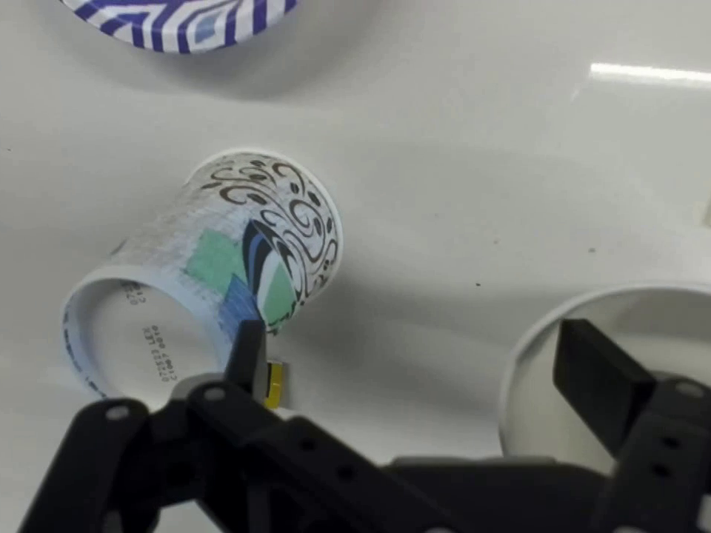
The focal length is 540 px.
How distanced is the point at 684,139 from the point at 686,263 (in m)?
0.053

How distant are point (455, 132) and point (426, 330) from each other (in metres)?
0.101

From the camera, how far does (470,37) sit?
0.220 meters

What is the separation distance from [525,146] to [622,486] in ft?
0.575

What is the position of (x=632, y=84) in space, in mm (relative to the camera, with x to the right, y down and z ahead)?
(105, -69, 217)

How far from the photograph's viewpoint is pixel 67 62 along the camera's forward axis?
256mm

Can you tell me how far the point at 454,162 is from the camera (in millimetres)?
243

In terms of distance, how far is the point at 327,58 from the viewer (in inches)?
9.19

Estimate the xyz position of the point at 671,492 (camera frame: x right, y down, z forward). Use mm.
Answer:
(46, 33, 83)

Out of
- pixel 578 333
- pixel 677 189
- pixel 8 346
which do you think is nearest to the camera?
pixel 578 333

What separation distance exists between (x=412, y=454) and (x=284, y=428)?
242 millimetres

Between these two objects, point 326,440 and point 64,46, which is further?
point 64,46

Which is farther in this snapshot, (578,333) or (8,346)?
(8,346)

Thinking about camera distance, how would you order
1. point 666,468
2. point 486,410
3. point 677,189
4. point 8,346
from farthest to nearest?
1. point 8,346
2. point 486,410
3. point 677,189
4. point 666,468

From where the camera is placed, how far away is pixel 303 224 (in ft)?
0.763

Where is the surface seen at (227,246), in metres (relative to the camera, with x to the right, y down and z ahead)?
(-0.045, -0.007, 0.189)

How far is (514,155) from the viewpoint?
23.6cm

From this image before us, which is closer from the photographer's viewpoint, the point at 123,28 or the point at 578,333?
the point at 578,333

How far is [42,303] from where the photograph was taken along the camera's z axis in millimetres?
328

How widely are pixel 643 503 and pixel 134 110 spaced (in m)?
0.259

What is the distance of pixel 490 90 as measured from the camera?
22.7 centimetres

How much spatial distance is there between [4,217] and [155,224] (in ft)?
0.576

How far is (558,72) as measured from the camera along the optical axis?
0.721ft
